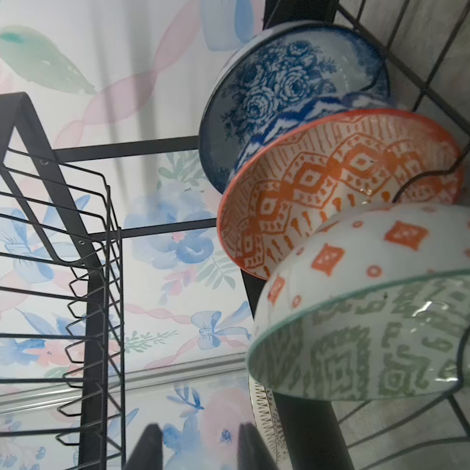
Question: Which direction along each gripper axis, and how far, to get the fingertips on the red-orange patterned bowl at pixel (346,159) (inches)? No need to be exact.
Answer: It's 3 in right, 2 in up and 5 in forward.

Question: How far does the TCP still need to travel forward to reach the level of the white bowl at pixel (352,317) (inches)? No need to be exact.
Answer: Around 3 in forward.

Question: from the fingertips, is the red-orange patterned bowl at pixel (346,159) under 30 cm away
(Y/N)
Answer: Y

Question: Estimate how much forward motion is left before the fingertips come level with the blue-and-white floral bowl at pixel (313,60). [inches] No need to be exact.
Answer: 6 in.

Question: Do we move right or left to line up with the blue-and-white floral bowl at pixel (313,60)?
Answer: Right, that's it.

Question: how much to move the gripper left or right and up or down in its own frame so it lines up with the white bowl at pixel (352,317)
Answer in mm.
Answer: The in-plane displacement from the gripper axis to the white bowl at pixel (352,317) amounts to 87 mm right and 23 mm down.

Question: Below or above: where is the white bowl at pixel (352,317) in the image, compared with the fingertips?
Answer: The white bowl at pixel (352,317) appears above the fingertips in the image.

